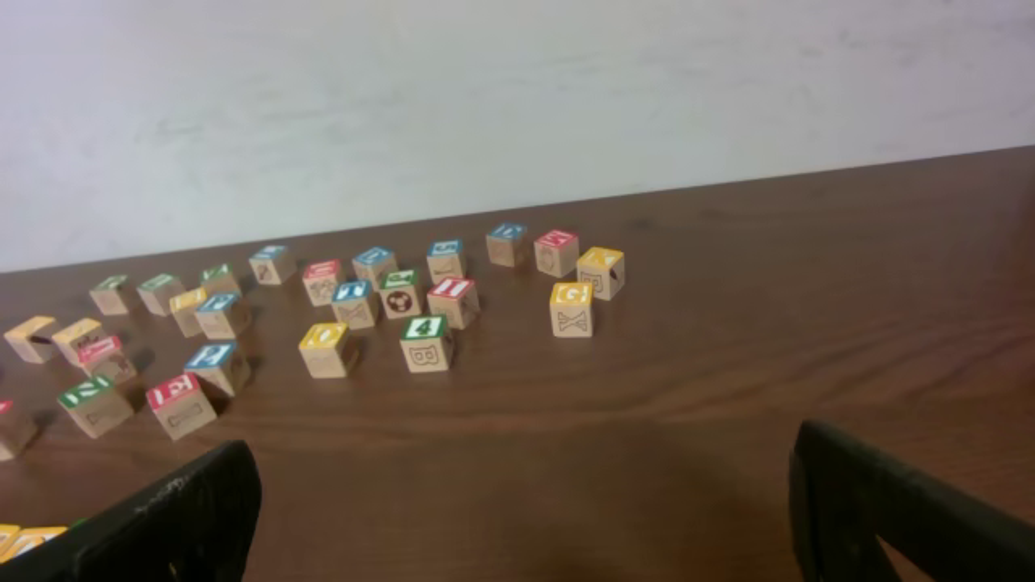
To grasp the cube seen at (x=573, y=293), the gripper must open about 3.0 centimeters.
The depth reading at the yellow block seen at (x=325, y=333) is 39.5 centimeters.
